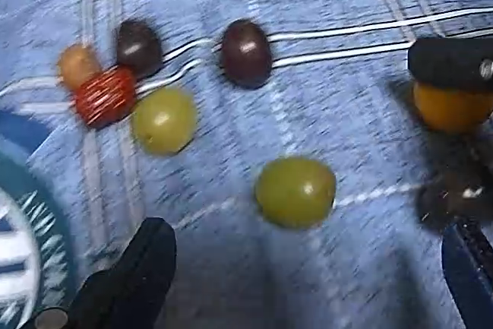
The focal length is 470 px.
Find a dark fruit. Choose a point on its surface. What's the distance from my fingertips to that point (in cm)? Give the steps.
Where the fingertips would meet: pixel (308, 222), depth ≈ 13.1 cm
Dark fruit: pixel (245, 57), depth ≈ 18.4 cm
Ahead = object depth - fingertip depth = 18.4 - 13.1 = 5.3 cm
Right of the fingertips ≈ -2.5 cm
Down from the fingertips ≈ -5.2 cm
Total distance = sqrt(ahead^2 + right^2 + down^2) = sqrt(5.3^2 + (-2.5)^2 + (-5.2)^2) = 7.8 cm
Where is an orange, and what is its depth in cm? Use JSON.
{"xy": [453, 112], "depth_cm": 16.5}
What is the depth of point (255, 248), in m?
0.149
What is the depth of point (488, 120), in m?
0.186
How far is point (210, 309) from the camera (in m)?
0.135
